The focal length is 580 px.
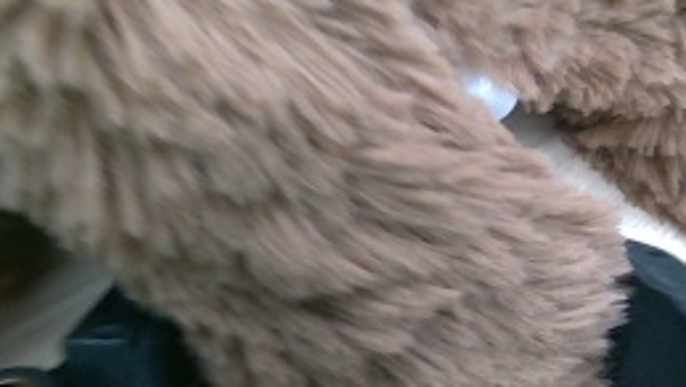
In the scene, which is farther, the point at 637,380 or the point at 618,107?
the point at 618,107

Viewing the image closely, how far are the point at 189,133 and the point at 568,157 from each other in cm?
10.9

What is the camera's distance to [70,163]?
6.6 cm

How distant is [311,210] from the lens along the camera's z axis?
6.6 cm

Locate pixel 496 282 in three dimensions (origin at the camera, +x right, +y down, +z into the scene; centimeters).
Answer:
(1.9, 1.1, 6.9)

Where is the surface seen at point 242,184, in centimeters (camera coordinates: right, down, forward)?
(-1.1, -0.1, 6.4)

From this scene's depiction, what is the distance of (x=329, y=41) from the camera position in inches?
2.65

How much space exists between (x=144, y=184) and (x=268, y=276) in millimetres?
17

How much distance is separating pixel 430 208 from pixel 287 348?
2.4cm

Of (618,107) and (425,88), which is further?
(618,107)

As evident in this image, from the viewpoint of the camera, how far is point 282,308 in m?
0.068

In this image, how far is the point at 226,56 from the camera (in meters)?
0.065

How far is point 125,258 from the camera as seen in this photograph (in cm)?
6.7

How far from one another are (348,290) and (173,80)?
30 millimetres

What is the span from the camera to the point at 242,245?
0.066m

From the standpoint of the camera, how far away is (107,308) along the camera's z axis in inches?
2.83

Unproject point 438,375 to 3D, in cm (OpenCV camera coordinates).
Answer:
(1.2, 2.2, 6.9)

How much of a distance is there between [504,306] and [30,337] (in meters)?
0.076

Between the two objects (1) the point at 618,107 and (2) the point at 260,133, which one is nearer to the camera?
(2) the point at 260,133

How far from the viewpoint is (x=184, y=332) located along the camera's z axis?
0.071m
